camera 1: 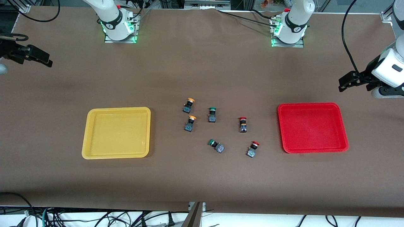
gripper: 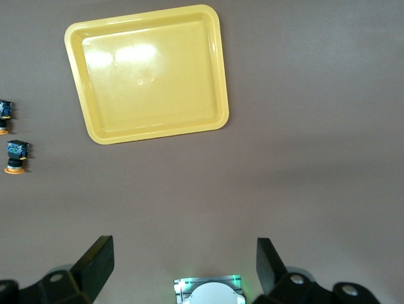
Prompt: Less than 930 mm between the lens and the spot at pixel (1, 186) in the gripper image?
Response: yes

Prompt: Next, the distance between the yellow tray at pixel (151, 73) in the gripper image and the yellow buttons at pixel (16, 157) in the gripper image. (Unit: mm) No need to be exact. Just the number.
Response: 382

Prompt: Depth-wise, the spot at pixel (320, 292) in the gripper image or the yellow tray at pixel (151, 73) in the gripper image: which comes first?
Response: spot at pixel (320, 292) in the gripper image

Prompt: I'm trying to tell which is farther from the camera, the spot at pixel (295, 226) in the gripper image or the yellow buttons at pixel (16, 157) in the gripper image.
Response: spot at pixel (295, 226) in the gripper image

